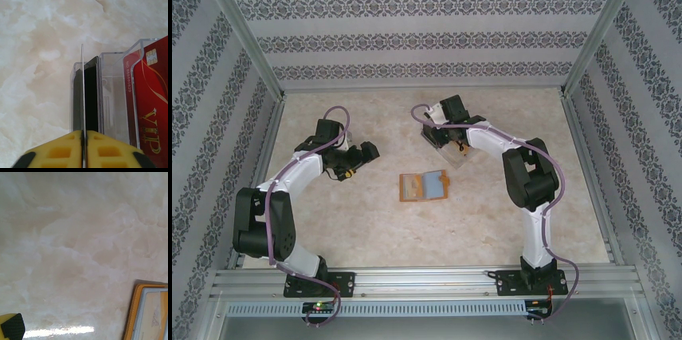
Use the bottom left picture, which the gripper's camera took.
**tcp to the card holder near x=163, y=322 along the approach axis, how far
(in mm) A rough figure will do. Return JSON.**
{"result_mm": 120}

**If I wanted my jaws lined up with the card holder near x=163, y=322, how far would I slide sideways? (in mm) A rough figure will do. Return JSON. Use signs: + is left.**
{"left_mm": -84}

